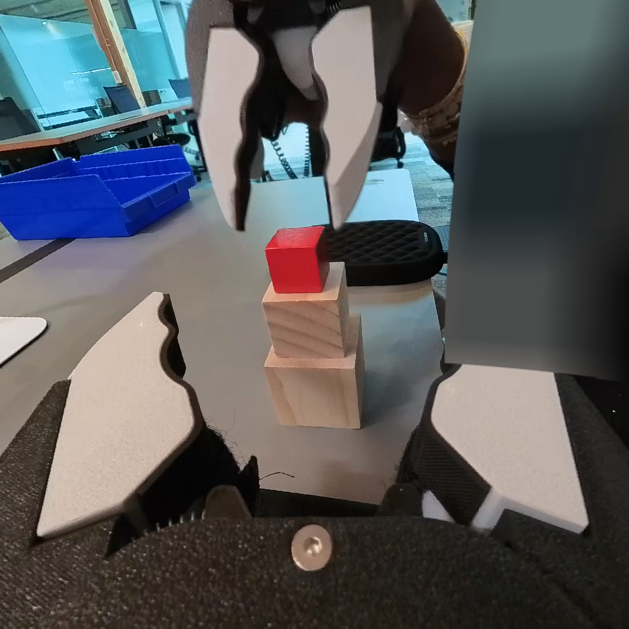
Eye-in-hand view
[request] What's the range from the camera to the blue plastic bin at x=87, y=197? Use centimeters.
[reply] Close to 52.3 centimeters.
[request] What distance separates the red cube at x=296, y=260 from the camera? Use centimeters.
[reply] The camera is 16.3 centimeters from the red cube at x=296, y=260.
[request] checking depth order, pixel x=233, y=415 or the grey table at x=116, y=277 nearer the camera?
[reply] Pixel x=233, y=415.
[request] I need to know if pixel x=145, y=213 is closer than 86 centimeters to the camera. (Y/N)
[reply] Y
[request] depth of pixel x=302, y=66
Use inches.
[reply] About 7.1 inches from the camera.
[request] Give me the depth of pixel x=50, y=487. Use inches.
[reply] About 2.5 inches.
